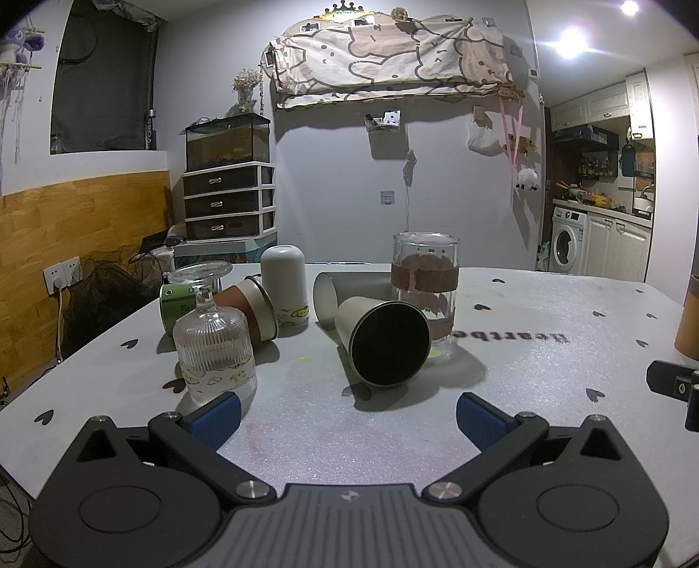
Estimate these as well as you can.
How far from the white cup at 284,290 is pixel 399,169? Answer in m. Best guess: 0.98 meters.
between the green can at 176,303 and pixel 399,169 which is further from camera I think pixel 399,169.
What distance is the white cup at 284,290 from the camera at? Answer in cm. The white cup at 284,290 sits about 43 centimeters away.
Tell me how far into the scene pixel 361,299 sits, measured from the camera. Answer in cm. It's 35 centimeters away.
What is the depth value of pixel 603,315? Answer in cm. 45 centimeters or so.
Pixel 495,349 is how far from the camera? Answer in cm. Estimated at 37 centimeters.
